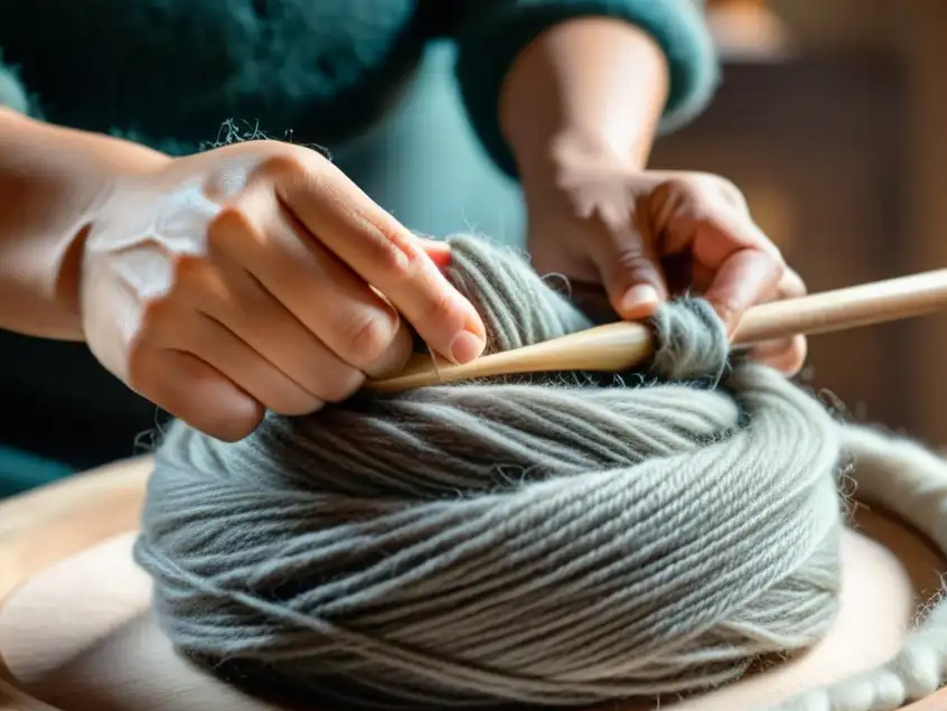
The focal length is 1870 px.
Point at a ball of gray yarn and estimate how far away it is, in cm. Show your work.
Position in the image: (508, 524)
Edges: (141, 564), (834, 489)
Size in the image = √((834 - 141)² + (564 - 489)²) = 697 px
Actual size ≈ 22.0 cm
Depth = focal length × actual size / size in the image = 1870 × 22.0 / 697 = 59.0 cm
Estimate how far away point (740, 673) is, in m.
0.600
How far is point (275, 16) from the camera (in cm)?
81.8
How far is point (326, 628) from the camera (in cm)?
57.7
